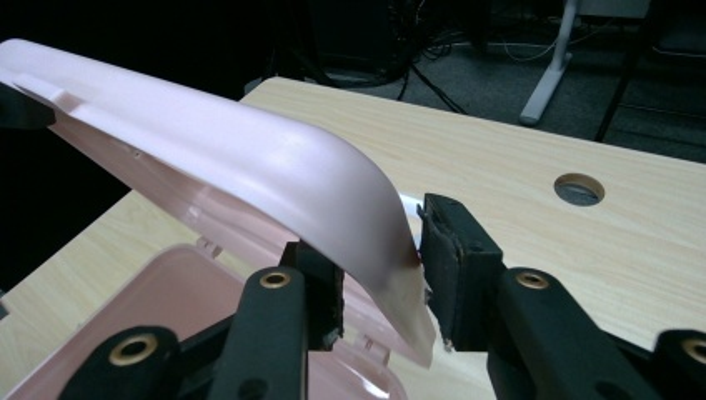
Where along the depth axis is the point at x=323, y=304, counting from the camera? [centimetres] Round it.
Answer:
It's about 8cm away.
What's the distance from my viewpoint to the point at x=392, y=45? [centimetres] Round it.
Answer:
158cm.
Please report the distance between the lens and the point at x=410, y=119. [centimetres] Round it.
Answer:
It's about 53cm away.
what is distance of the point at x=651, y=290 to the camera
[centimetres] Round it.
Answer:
Somewhere near 32cm.
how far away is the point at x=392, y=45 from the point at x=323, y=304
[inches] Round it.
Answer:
Estimated: 66in.
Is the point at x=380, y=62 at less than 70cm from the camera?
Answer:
No.
